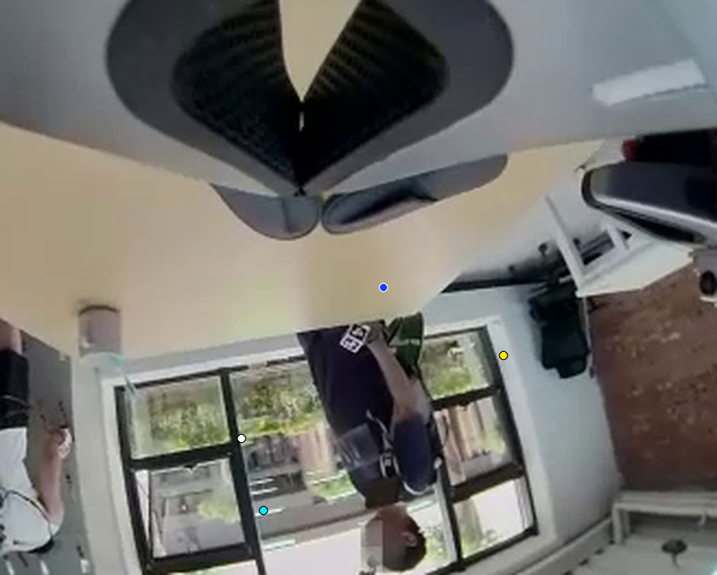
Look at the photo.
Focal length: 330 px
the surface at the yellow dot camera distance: 10 feet.
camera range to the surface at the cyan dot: 7 feet.
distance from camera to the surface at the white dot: 7 feet.
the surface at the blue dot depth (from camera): 3 feet.
